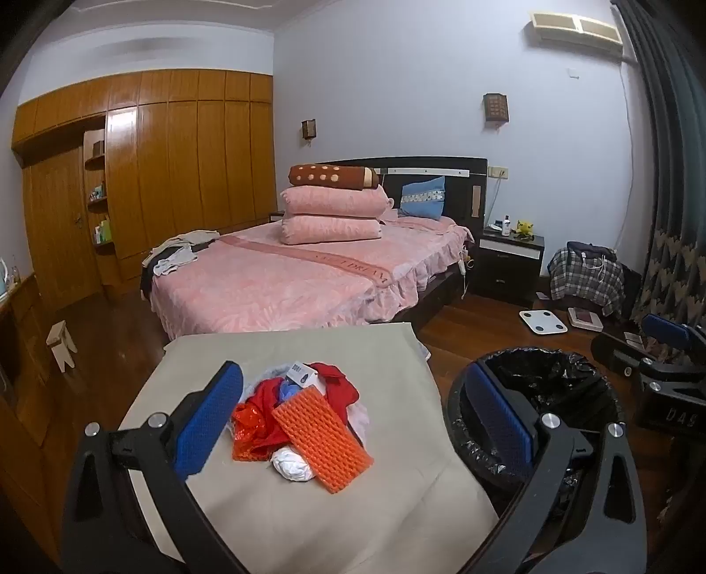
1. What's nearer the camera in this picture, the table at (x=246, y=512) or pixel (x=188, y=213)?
It looks like the table at (x=246, y=512) is nearer.
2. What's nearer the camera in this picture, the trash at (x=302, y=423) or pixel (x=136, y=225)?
It looks like the trash at (x=302, y=423) is nearer.
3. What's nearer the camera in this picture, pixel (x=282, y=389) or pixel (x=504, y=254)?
It looks like pixel (x=282, y=389) is nearer.
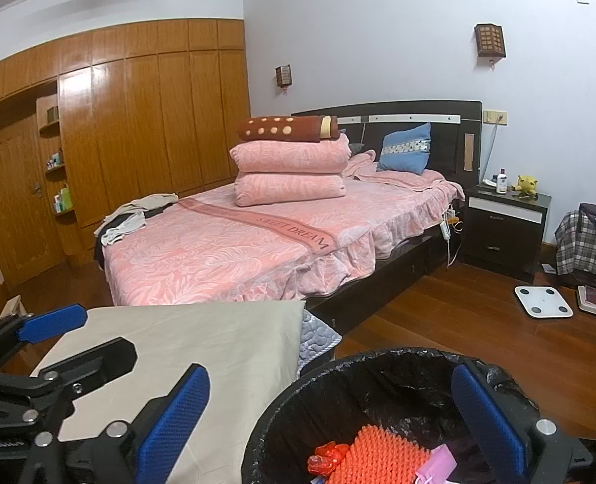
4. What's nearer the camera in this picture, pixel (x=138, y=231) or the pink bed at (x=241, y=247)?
It looks like the pink bed at (x=241, y=247) is nearer.
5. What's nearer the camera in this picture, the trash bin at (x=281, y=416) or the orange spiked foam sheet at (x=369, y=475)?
It looks like the orange spiked foam sheet is nearer.
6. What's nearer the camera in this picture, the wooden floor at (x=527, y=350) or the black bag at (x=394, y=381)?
It looks like the black bag is nearer.
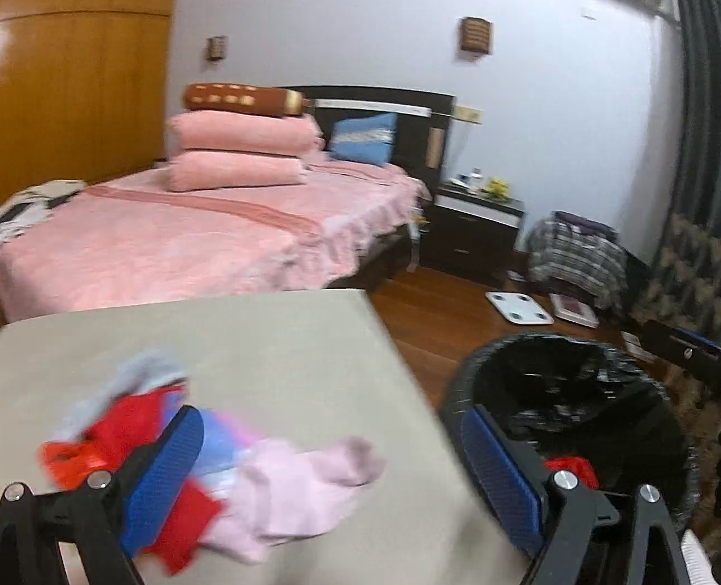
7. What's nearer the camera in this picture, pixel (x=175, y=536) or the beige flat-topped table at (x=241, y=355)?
It looks like pixel (x=175, y=536) is nearer.
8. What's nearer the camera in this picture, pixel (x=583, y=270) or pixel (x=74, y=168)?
It looks like pixel (x=583, y=270) is nearer.
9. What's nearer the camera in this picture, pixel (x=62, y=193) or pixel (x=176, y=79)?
It looks like pixel (x=62, y=193) is nearer.
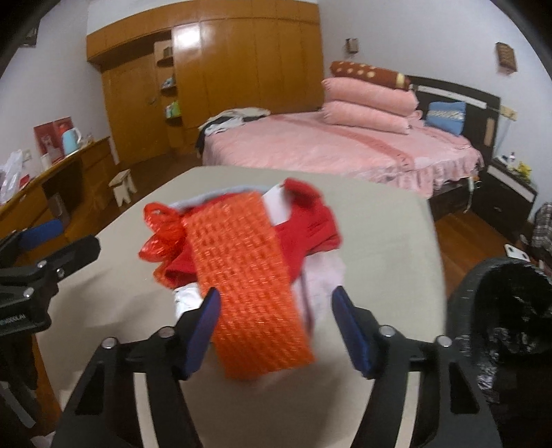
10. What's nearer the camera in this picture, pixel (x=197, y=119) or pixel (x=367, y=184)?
It looks like pixel (x=367, y=184) is nearer.
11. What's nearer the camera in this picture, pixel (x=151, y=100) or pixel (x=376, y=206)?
It looks like pixel (x=376, y=206) is nearer.
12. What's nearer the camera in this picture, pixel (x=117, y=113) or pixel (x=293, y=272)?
It looks like pixel (x=293, y=272) is nearer.
